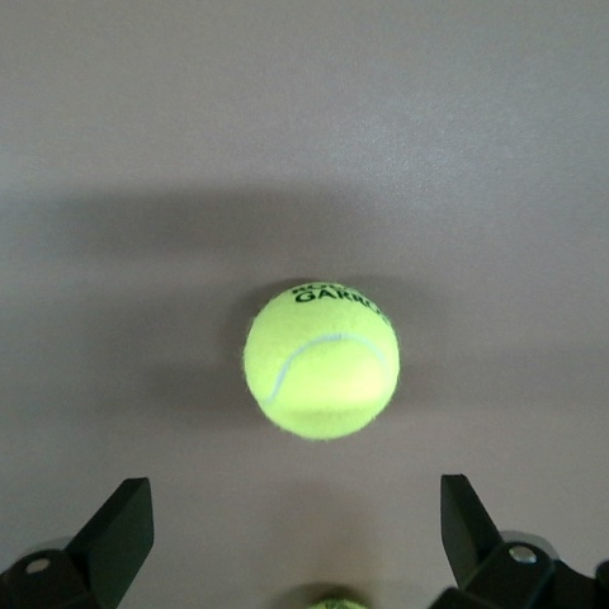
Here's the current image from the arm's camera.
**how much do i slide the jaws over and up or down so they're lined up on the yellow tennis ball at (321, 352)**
right: 8 mm; up: 38 mm

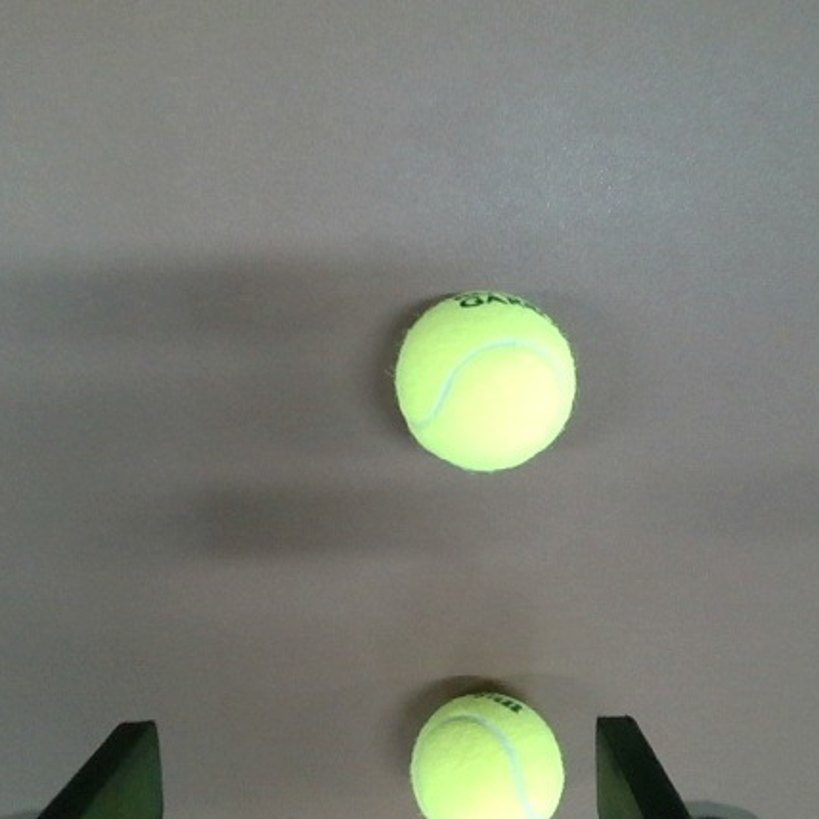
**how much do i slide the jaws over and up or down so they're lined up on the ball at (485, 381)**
right: 32 mm; up: 76 mm

